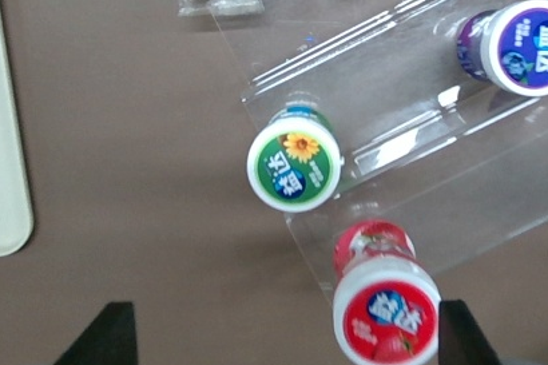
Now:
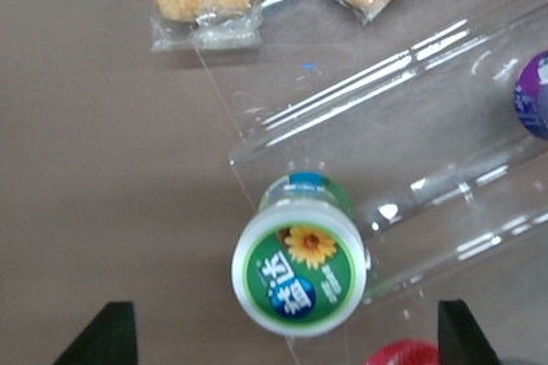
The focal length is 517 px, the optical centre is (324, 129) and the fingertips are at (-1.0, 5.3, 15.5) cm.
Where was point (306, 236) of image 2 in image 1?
[298, 140]
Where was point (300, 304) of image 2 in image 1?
[294, 188]
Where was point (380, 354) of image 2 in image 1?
[352, 229]
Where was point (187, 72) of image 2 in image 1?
[205, 34]
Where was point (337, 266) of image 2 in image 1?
[320, 161]
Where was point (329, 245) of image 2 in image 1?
[314, 146]
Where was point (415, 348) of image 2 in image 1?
[375, 222]
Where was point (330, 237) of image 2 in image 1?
[315, 141]
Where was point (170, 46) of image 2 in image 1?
[192, 12]
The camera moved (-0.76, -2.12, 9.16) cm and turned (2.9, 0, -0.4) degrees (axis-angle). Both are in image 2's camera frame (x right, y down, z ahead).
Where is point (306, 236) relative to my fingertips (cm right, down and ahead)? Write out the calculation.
Match in image 1: (298, 140)
Lens distortion: small
Without the rotation = (298, 140) rotated by (-2.9, 0, 0.4) degrees = (298, 166)
Shift in y = 166 − 236 = -70 px
Pixels from centre = 166 − 129 = 37 px
Depth = (focal length × move down − pixels from centre × move ahead) ÷ shift = (517 × (-2.12) − 37 × 9.16) ÷ (-70) = (-1096.04 − 338.92) ÷ (-70) = -1434.96 ÷ (-70) = 20.5 cm
Right of the camera = (x − centre x) × depth ÷ focal length = (306 − 324) × 20.5 ÷ 517 = -0.7 cm
Down from the camera = (y − centre y) × depth ÷ focal length = (236 − 129) × 20.5 ÷ 517 = 4.2 cm
From the fingertips = (right, down, depth) − fingertips = (-0.7, 4.2, 20.5) − (-1.0, 5.3, 15.5) = (0.3, -1.1, 5.0) cm
Between the fingers? no
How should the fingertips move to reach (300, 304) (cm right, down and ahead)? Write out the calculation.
Match in image 1: (294, 188)
Lens distortion: small
Without the rotation = (294, 188) rotated by (-2.9, 0, 0.4) degrees = (293, 214)
Shift in y = 214 − 304 = -90 px
Pixels from centre = 214 − 129 = 85 px
Depth = (focal length × move down − pixels from centre × move ahead) ÷ shift = (517 × (-2.12) − 85 × 9.16) ÷ (-90) = (-1096.04 − 778.6) ÷ (-90) = -1874.64 ÷ (-90) = 20.8 cm
Right of the camera = (x − centre x) × depth ÷ focal length = (300 − 324) × 20.8 ÷ 517 = -1.0 cm
Down from the camera = (y − centre y) × depth ÷ focal length = (304 − 129) × 20.8 ÷ 517 = 7.0 cm
From the fingertips = (right, down, depth) − fingertips = (-1.0, 7.0, 20.8) − (-1.0, 5.3, 15.5) = (0.0, 1.7, 5.3) cm
Between the fingers? no
